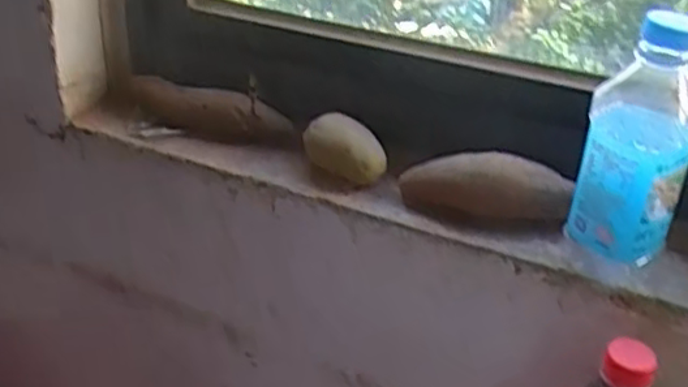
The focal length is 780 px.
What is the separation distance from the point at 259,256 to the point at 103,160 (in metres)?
0.175

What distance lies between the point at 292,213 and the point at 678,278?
0.286 m

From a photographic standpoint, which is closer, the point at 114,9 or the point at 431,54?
the point at 431,54

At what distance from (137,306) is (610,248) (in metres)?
0.480

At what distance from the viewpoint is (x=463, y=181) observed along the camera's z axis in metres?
0.568

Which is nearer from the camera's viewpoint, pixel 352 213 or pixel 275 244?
pixel 352 213

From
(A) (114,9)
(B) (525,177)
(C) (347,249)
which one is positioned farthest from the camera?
(A) (114,9)

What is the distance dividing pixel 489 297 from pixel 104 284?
0.418 meters

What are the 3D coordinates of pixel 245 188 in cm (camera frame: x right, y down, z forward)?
(-7.9, -0.4, 62.5)

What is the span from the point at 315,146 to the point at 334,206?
5.7cm

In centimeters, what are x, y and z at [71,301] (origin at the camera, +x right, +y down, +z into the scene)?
(-29.9, 11.8, 85.7)

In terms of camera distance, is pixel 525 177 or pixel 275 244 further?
pixel 275 244

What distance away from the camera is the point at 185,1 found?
0.655 metres

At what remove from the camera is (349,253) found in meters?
0.608

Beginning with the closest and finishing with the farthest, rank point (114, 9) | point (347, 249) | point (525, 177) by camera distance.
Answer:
point (525, 177)
point (347, 249)
point (114, 9)

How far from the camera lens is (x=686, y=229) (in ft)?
1.780

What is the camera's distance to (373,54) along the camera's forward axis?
619mm

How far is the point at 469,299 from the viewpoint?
0.579 m

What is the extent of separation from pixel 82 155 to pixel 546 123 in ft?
1.389

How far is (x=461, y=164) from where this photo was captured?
57.0 cm

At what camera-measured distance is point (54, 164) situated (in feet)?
2.504

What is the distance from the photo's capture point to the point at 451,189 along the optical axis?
0.572m

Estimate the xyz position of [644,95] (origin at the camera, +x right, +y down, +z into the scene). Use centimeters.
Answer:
(18.3, -6.0, 47.0)
